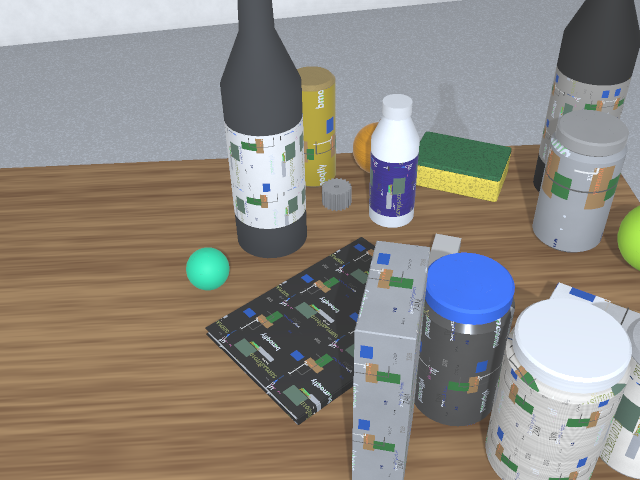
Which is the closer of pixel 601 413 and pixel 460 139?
pixel 601 413

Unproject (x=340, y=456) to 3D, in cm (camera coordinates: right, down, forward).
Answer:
(1.6, 17.4, 59.2)

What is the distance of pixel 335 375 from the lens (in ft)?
2.113

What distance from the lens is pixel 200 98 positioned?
2852 millimetres

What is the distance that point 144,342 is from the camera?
0.690 metres

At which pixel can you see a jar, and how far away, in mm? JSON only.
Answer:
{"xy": [580, 180], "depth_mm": 714}

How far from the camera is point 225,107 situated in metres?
0.684

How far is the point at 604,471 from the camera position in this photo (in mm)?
578

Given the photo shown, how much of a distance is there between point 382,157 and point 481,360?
0.277 metres

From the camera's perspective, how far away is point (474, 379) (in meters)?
0.568

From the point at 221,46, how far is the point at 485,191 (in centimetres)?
256.2

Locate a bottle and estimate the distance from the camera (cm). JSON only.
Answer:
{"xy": [394, 164], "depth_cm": 76.1}

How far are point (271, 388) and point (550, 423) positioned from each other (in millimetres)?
239

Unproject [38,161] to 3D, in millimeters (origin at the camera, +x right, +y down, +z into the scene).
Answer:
(-966, -269, 2533)

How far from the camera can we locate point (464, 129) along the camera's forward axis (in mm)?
2645

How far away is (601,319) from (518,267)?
252 mm

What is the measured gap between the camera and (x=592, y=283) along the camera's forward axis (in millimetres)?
741

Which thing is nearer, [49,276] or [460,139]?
[49,276]
